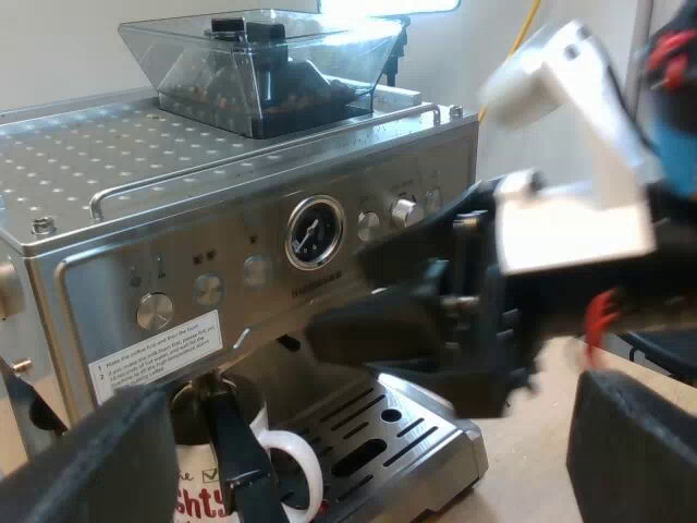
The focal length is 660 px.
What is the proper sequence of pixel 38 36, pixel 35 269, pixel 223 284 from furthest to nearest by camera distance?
pixel 38 36 > pixel 223 284 > pixel 35 269

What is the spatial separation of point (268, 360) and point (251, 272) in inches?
7.51

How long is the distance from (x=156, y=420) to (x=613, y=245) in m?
0.17

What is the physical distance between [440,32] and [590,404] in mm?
1410

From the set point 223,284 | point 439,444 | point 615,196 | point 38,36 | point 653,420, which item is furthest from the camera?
point 38,36

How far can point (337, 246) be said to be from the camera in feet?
1.31

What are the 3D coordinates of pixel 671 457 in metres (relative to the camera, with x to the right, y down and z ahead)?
(0.041, 0.024, 0.088)

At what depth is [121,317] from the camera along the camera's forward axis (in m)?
0.31

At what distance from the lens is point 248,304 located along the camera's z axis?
364 millimetres

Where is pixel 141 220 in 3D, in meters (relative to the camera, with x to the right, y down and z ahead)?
(-0.099, -0.026, 0.304)

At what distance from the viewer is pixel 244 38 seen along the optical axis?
0.41 meters

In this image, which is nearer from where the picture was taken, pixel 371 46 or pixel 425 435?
pixel 371 46

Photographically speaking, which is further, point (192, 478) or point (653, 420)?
point (192, 478)

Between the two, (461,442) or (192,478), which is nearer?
(192,478)

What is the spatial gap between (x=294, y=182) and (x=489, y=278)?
0.15 metres

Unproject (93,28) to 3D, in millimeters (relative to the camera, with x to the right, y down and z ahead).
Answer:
(-368, -348, 928)

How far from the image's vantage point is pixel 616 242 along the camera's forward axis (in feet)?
0.75

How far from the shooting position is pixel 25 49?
0.88 m

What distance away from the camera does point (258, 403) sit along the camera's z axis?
456 mm

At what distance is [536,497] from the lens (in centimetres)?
57.3

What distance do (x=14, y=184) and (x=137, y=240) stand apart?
9.1 centimetres

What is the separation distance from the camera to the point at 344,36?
42.9cm
